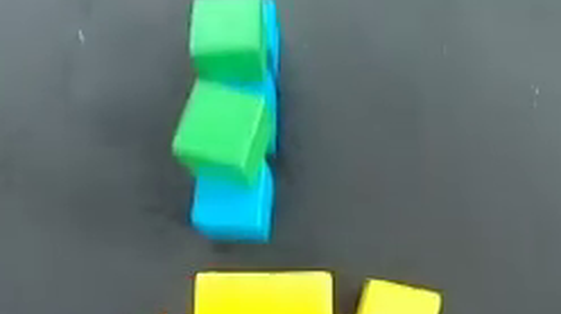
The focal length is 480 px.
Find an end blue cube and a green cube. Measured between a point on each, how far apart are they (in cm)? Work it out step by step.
End blue cube: at (227, 213), depth ≈ 20.0 cm
Green cube: at (222, 136), depth ≈ 18.1 cm
Difference across the image ≈ 3.2 cm
Depth difference = 20.0 - 18.1 = 1.9 cm
Distance = √(difference across the image² + depth difference²) = √(3.2² + 1.9²) = 3.7 cm
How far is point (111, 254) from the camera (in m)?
0.230
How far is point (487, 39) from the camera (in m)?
0.252
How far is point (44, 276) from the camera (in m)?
0.229
